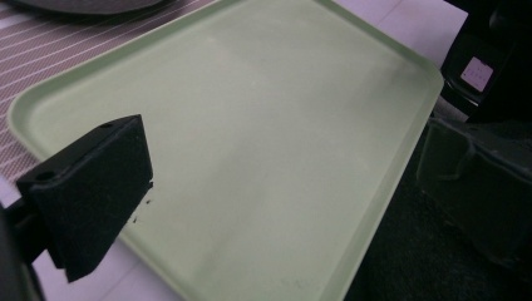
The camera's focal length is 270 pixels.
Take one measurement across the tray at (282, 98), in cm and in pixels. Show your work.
True span ≈ 26.9 cm
Edge pixels: (105, 54), (378, 224)
Span in the image = √((378 - 105)² + (224 - 54)²) = 322 px
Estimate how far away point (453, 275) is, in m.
0.21
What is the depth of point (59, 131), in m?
0.20
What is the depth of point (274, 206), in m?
0.21
